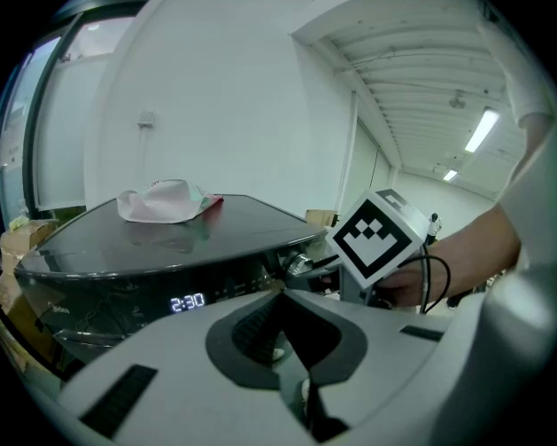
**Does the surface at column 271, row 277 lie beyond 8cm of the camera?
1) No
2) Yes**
2

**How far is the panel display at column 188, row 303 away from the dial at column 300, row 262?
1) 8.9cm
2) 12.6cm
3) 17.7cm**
3

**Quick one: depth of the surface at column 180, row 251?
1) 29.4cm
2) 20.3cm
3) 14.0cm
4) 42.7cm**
3

